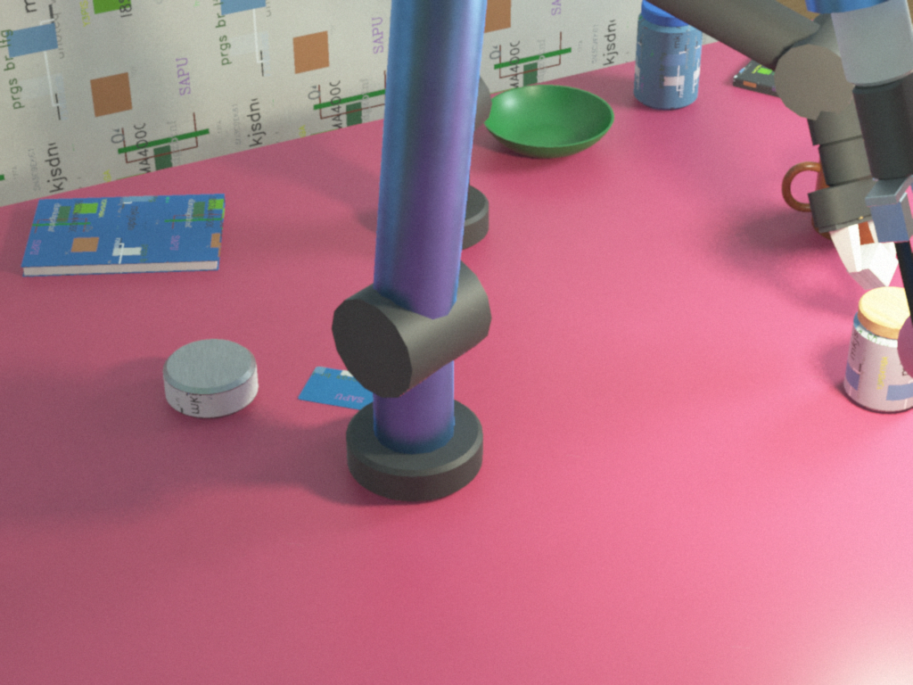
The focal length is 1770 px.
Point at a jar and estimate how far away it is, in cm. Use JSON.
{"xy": [666, 60], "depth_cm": 205.6}
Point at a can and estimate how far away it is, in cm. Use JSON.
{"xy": [210, 378], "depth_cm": 160.4}
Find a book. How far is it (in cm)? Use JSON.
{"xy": [125, 235], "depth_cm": 185.0}
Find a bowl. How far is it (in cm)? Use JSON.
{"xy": [548, 120], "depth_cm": 206.8}
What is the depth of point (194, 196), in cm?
191.5
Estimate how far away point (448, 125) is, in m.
1.317
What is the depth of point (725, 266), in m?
1.820
